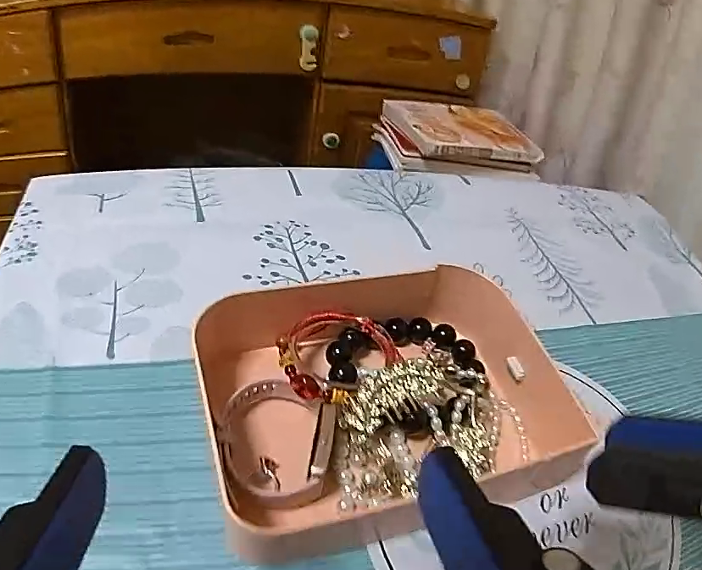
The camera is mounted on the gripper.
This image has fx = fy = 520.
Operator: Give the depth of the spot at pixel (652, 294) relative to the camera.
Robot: Approx. 0.417 m
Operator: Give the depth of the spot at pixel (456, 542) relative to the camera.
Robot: Approx. 0.093 m
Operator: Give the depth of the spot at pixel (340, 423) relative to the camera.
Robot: Approx. 0.239 m
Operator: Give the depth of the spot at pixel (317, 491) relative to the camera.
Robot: Approx. 0.222 m
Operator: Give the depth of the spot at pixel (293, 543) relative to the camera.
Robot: Approx. 0.183 m
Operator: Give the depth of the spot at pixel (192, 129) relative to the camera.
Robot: Approx. 1.238 m
